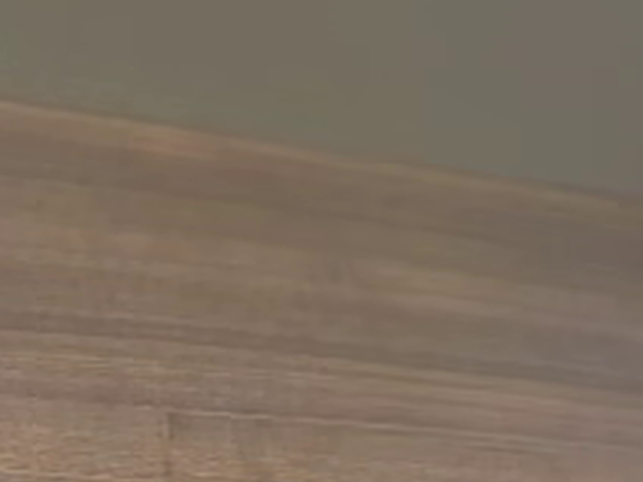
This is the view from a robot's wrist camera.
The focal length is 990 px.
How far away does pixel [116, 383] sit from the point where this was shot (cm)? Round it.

Estimated at 39 centimeters.

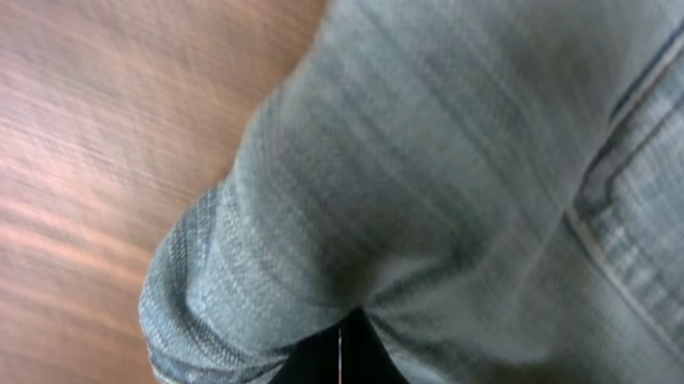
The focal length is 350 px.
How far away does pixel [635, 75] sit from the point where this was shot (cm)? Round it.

Estimated at 8 centimeters.

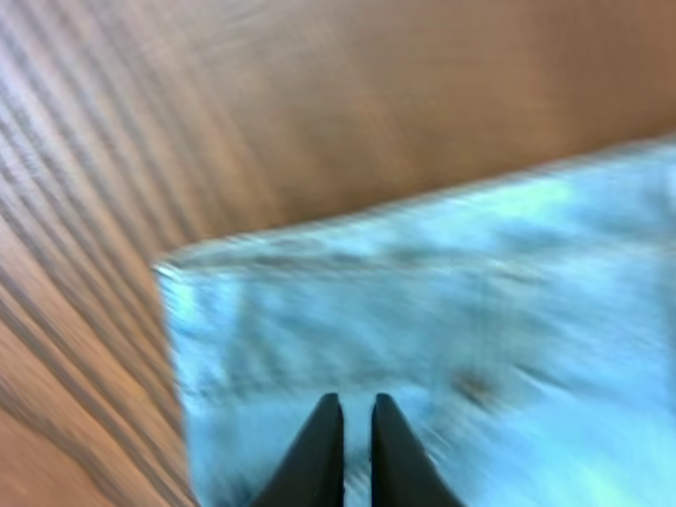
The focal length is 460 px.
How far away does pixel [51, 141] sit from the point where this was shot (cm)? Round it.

Estimated at 13 centimeters.

